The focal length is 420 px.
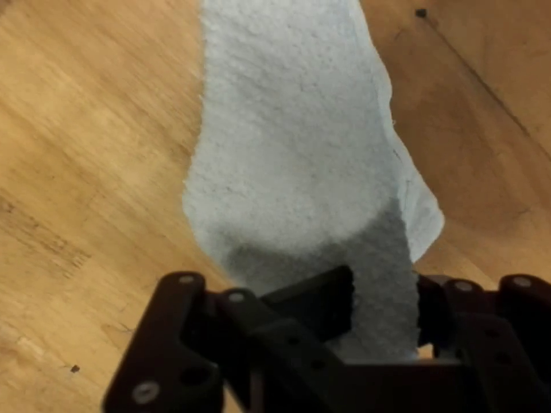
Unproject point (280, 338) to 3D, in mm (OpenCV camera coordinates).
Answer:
(1, 31, 97)

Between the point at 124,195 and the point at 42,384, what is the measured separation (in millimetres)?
147

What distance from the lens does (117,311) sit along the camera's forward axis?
0.270 meters

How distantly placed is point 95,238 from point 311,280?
17.3 centimetres

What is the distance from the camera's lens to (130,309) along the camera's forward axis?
270 millimetres

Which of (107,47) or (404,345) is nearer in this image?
(404,345)

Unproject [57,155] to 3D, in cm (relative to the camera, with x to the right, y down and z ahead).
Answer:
(-12.5, -2.9, 24.2)

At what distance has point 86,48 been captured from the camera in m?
0.228

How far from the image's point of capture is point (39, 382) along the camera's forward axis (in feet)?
0.924

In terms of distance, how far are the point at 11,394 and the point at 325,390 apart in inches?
11.57

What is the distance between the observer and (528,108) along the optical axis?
24.4cm

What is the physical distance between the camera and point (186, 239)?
25.8cm

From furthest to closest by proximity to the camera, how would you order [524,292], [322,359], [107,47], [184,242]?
[184,242], [107,47], [524,292], [322,359]

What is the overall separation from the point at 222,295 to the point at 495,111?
205 millimetres

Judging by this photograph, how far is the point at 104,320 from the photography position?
271mm

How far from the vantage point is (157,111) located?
0.238 meters

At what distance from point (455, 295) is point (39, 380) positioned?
0.279m

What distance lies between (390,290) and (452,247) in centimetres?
15.0

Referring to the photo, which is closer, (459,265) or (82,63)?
(82,63)

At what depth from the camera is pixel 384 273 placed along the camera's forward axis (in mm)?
142

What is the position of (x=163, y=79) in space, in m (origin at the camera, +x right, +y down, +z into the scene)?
(-0.062, -0.070, 0.233)

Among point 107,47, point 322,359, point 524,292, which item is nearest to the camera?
point 322,359

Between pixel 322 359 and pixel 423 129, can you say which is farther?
pixel 423 129
